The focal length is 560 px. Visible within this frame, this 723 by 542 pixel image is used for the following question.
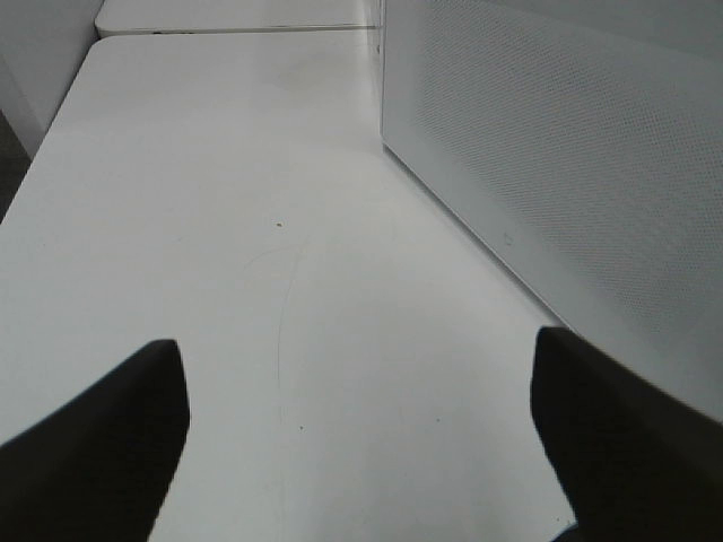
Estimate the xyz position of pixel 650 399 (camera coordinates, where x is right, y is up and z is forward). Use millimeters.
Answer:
(46, -24, 89)

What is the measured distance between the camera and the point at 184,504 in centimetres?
34.6

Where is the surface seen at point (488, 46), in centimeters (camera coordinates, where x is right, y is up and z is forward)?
(8.4, 13.0, 36.6)

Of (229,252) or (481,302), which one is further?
(229,252)

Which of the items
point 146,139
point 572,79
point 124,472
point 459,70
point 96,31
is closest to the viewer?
point 124,472

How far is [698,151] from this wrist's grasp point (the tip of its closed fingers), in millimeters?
232

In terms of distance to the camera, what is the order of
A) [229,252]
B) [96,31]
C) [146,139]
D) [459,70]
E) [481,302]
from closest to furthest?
[459,70], [481,302], [229,252], [146,139], [96,31]

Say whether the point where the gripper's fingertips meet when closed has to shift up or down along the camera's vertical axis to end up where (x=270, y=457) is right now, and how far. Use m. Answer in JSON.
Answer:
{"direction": "down", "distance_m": 0.106}

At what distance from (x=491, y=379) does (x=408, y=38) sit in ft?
0.877

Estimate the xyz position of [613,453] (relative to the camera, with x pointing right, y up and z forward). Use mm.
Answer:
(40, -33, 89)

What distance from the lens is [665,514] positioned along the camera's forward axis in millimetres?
75

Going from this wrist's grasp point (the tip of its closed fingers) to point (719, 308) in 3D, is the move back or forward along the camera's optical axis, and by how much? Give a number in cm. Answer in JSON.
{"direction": "forward", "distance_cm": 17.3}

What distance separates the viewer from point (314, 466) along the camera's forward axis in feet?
1.180

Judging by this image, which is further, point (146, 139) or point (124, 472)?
point (146, 139)

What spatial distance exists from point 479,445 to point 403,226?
200mm

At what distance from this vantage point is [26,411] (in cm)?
38.6

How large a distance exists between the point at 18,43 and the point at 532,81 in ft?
1.587

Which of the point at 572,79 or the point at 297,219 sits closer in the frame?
the point at 572,79

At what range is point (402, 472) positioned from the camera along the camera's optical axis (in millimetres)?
357

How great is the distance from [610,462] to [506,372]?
323 mm

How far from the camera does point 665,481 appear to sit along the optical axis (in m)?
0.075

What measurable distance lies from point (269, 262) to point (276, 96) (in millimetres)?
239

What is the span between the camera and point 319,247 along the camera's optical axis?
0.481m

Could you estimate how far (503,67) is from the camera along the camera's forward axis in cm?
36.3

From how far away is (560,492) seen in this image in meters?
0.348

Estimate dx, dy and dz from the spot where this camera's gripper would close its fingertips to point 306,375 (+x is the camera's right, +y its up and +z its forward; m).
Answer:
(-0.038, -0.061, 0.281)

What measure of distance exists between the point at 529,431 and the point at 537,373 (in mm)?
281
